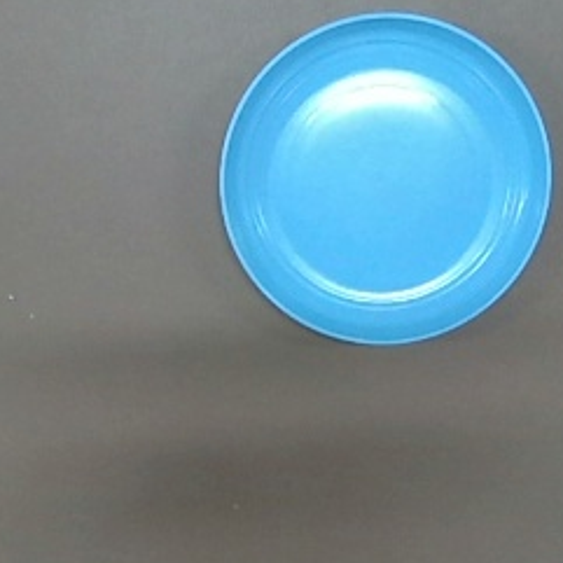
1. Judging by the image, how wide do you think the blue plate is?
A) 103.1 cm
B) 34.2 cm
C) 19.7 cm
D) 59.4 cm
C
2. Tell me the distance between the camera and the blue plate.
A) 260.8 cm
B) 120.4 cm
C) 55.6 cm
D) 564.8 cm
C
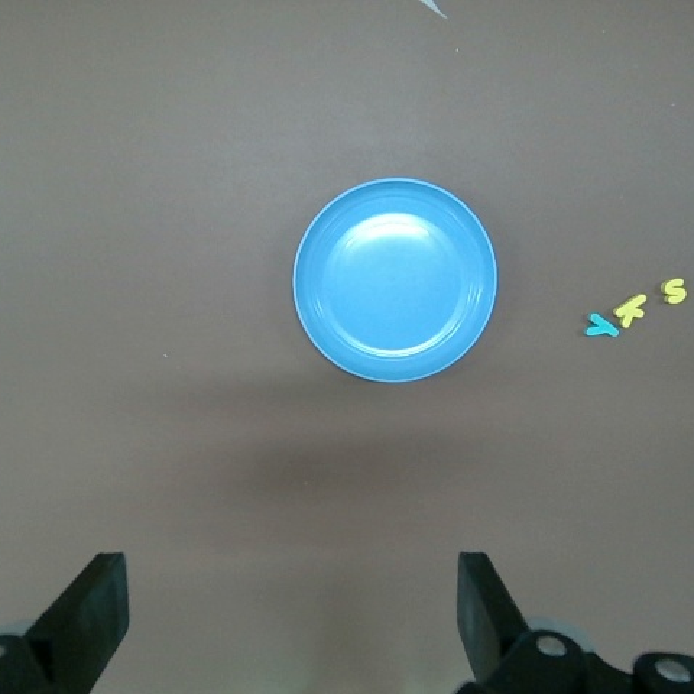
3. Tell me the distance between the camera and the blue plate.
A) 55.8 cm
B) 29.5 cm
A
